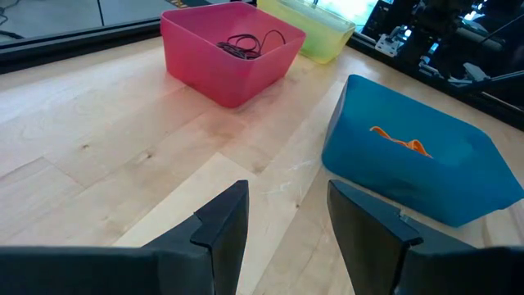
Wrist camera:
The gripper's remaining advance to be level with the blue basket near x=457, y=185 is 12.4 cm.
The side of the gripper that the blue basket near x=457, y=185 is on is the right.
